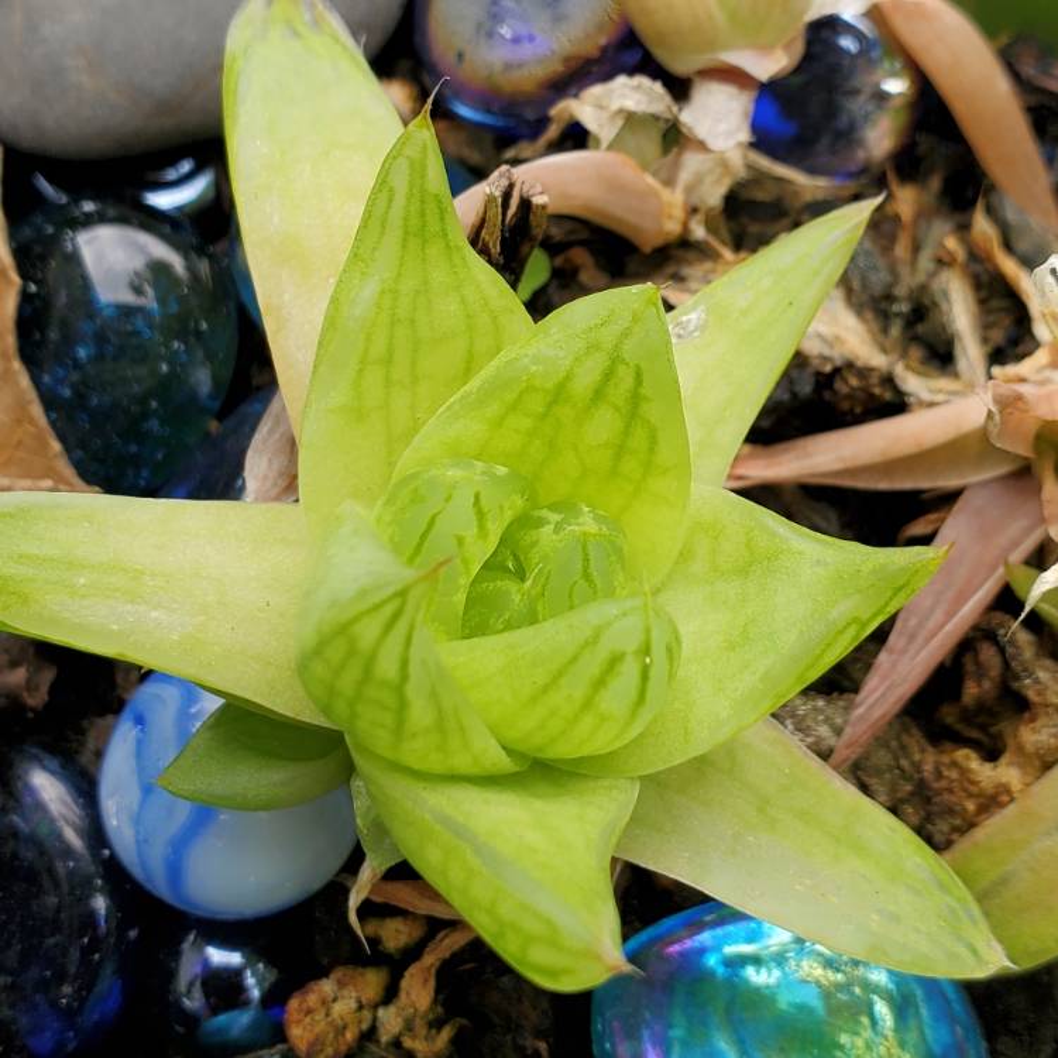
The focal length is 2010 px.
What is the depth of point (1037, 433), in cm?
12.6
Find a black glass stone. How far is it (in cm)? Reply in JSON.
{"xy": [124, 336], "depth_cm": 13.3}
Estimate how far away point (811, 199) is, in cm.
14.7
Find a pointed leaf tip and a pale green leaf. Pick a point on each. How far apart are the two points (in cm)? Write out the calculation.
Pointed leaf tip: pixel (756, 330), depth: about 11.3 cm
Pale green leaf: pixel (398, 329), depth: about 10.5 cm
Difference across the image: about 2.0 cm
Depth difference = 11.3 - 10.5 = 0.8 cm
Straight-line distance = sqrt(difference across the image^2 + depth difference^2) = sqrt(2.0^2 + 0.8^2) = 2.2 cm
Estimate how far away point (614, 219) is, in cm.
13.8
